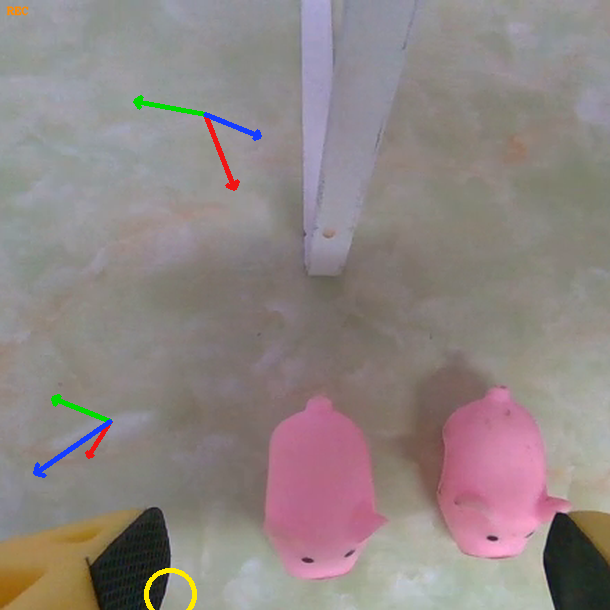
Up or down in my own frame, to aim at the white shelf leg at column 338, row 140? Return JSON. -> {"answer": "up"}
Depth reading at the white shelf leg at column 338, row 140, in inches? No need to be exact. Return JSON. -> {"answer_in": 4}
